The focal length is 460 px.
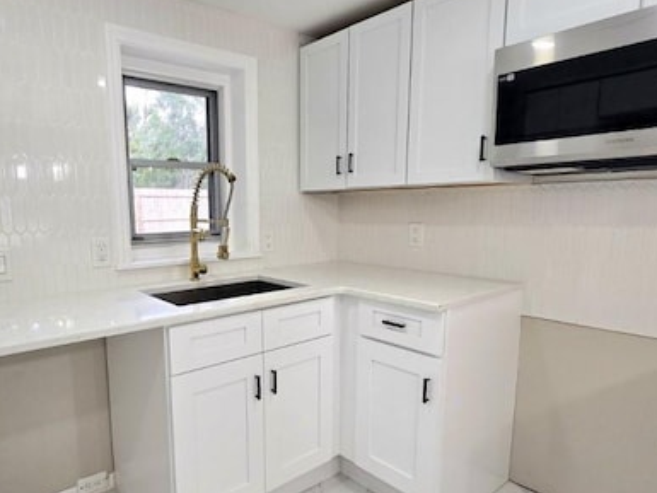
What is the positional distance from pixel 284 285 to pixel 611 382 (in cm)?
137

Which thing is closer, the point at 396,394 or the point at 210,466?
the point at 210,466

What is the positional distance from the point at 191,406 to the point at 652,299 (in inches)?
67.5

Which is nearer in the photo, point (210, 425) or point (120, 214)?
point (210, 425)

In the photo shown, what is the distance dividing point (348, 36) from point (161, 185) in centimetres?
119

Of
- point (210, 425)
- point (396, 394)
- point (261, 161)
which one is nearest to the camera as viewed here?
point (210, 425)

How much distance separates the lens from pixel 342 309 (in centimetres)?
206

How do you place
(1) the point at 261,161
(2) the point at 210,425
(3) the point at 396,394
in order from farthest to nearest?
(1) the point at 261,161, (3) the point at 396,394, (2) the point at 210,425

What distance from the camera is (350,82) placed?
2377 mm

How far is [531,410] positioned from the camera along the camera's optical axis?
213cm

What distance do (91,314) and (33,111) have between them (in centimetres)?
86

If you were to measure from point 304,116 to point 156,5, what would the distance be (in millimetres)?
941

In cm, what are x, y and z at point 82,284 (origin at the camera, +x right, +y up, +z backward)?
(-105, -16, -178)

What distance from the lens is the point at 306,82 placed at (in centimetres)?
259

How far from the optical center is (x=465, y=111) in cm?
197

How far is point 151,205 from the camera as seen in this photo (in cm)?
225

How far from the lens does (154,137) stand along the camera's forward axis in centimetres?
225

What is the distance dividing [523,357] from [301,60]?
1.89 m

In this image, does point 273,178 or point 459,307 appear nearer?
point 459,307

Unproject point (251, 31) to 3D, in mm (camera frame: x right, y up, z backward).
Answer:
(-418, 1096, -2384)

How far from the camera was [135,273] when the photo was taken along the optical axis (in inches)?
77.1

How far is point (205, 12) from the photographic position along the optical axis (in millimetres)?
2177

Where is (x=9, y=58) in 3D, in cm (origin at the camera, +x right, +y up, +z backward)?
(-120, 70, -159)
